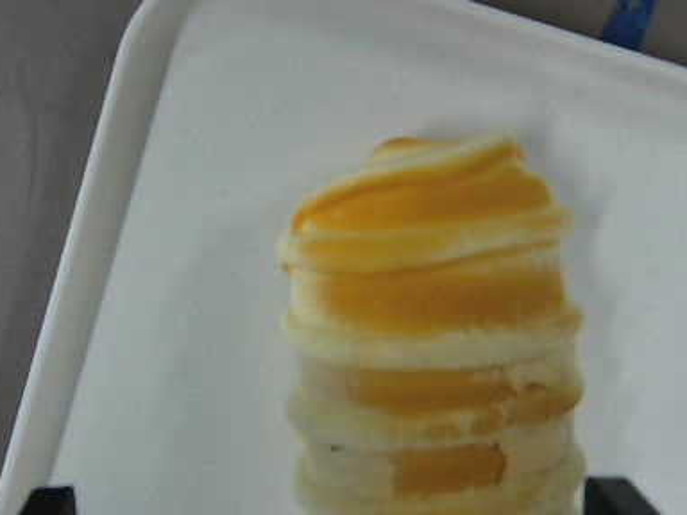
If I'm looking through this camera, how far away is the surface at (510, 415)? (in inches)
Its depth is about 7.1 inches.
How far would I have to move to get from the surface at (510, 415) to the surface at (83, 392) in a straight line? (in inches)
4.3 inches or so.
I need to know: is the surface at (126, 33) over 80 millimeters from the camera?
yep
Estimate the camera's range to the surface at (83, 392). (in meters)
0.216 meters.
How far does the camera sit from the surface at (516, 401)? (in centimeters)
I'd estimate 18.0 centimeters.
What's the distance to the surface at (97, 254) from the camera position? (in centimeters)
Somewhere near 20.6 centimeters.
